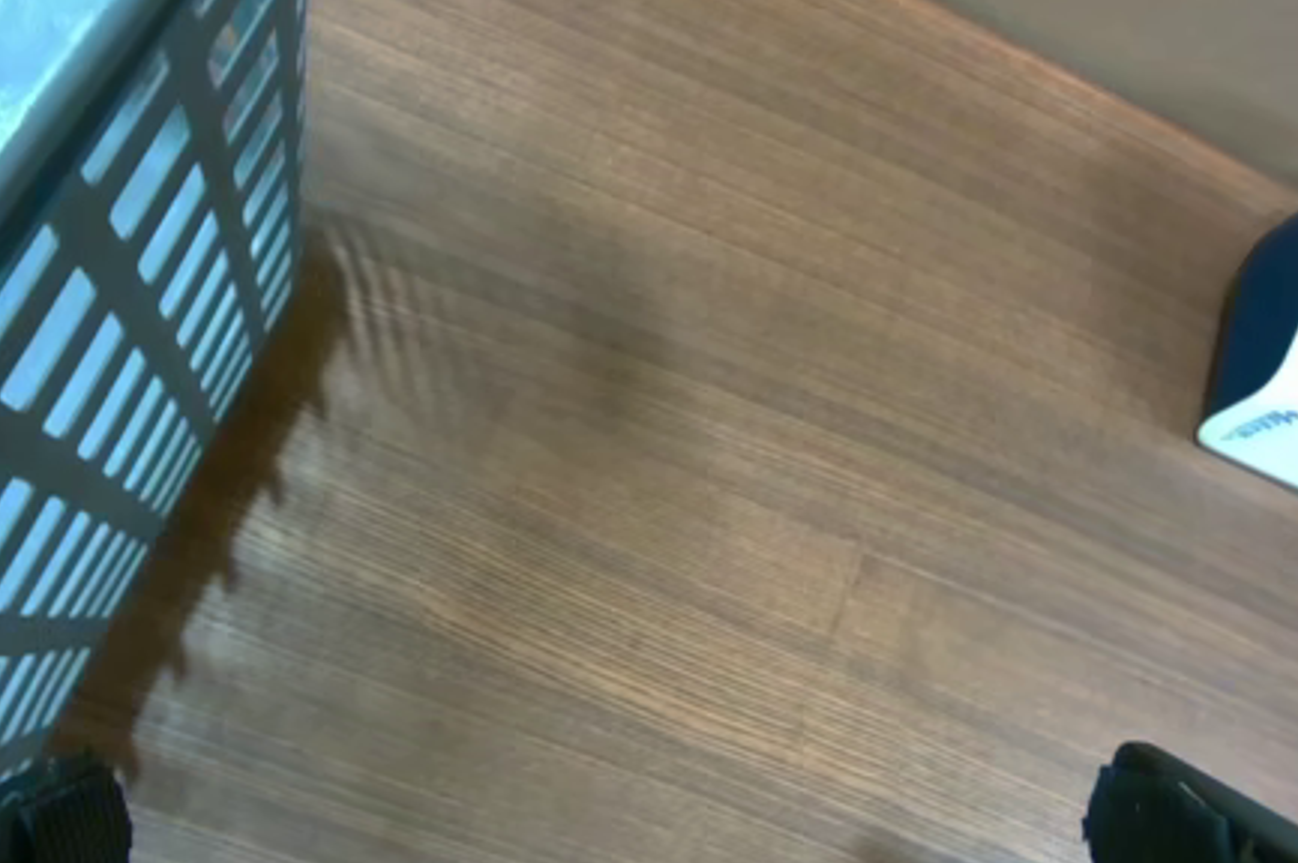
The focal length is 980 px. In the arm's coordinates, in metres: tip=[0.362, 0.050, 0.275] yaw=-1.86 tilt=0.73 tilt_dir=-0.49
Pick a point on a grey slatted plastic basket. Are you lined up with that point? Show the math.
Grey slatted plastic basket: at (7, 163)
Where the gripper would land if lowered straight down: (471, 728)
Error right in the image ≈ -0.068 m
Error up in the image ≈ 0.066 m
Image right, in the arm's axes = (cos(yaw), sin(yaw)) = (cos(-1.86), sin(-1.86)) = (-0.285, -0.958)
Image up, in the arm's axes = (-sin(yaw), cos(yaw)) = (0.958, -0.285)
Move = error right × image right + error up × image up = -0.068 × (-0.285, -0.958) + 0.066 × (0.958, -0.285) = (0.083, 0.046) m
Target = tip + move = (0.362, 0.050) + (0.083, 0.046) = (0.445, 0.096) m
Distance to move = √(0.083² + 0.046²) = 0.095 m
Lined up (within 0.02 m)? 0.095 ≥ 0.02, so no
